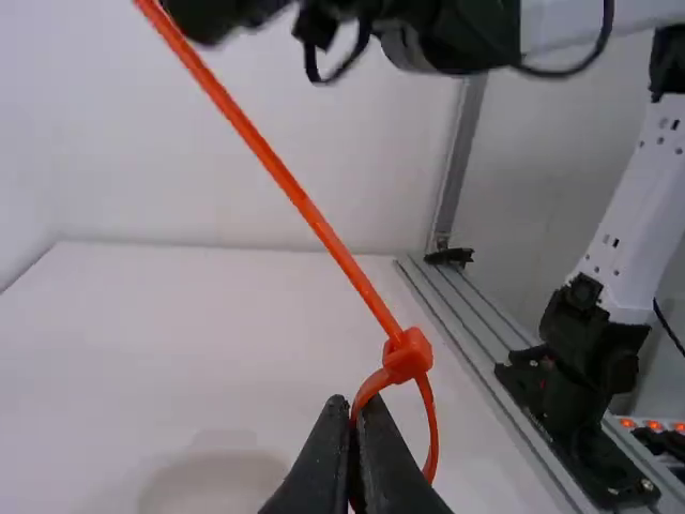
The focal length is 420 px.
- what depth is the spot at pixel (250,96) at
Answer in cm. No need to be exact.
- I'd say 78 centimeters.
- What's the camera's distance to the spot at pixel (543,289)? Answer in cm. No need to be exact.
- Close to 111 centimeters.
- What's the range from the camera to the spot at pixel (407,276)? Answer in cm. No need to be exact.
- Maybe 85 centimeters.
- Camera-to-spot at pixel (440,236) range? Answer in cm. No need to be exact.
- Its depth is about 93 centimeters.
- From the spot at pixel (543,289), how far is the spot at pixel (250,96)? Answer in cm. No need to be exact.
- approx 86 centimeters
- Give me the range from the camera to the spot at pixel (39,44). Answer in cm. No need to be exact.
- Estimated at 68 centimeters.
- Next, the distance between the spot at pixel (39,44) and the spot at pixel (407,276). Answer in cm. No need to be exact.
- ~76 centimeters
